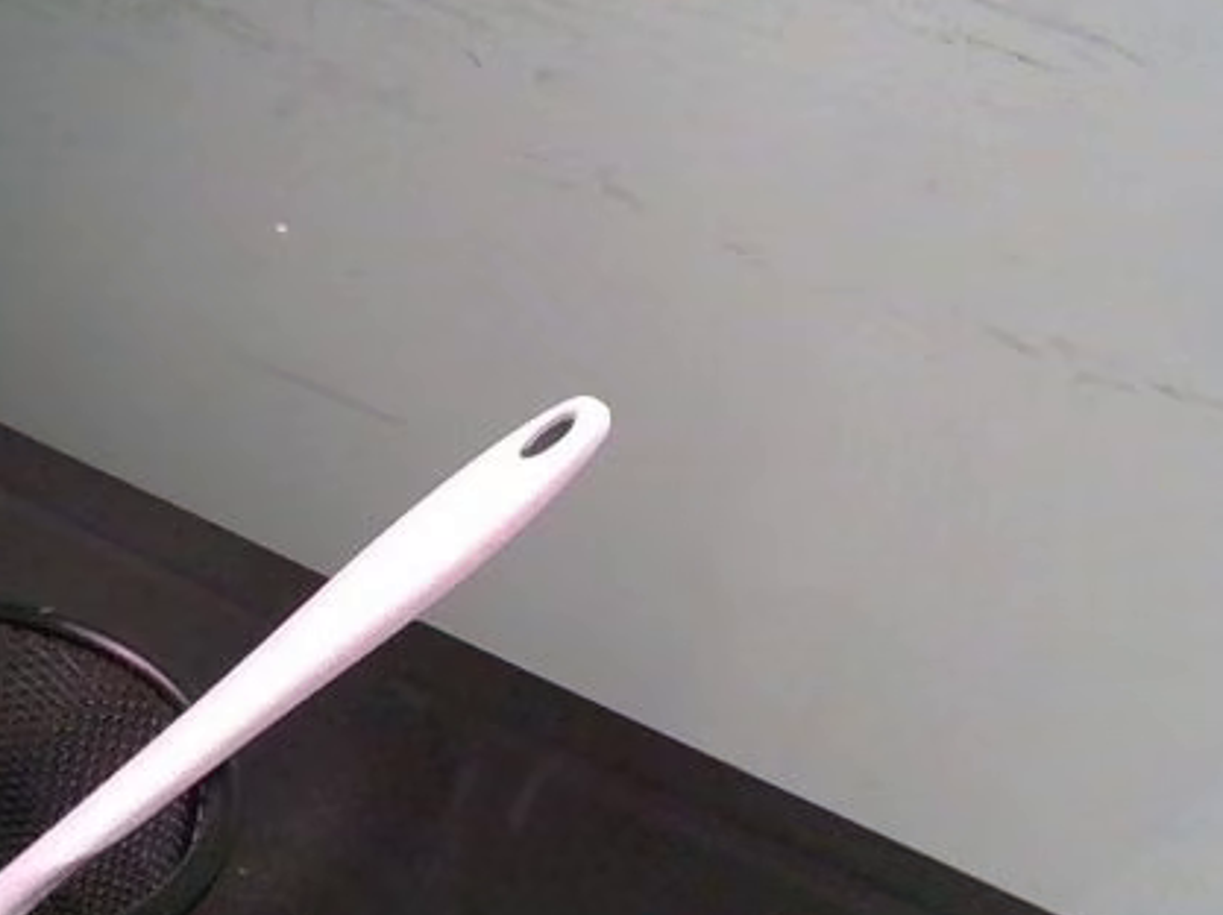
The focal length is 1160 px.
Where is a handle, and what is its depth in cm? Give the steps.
Location: (444, 538)
Endpoints: (271, 637), (316, 691)
Size in the image = √((316 − 271)² + (691 − 637)²) = 70 px
True size ≈ 1.2 cm
Distance = focal length × true size / size in the image = 1160 × 1.2 / 70 = 19.9 cm
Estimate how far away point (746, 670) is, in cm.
74.5
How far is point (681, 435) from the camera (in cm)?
69.9
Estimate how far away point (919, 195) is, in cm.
61.3
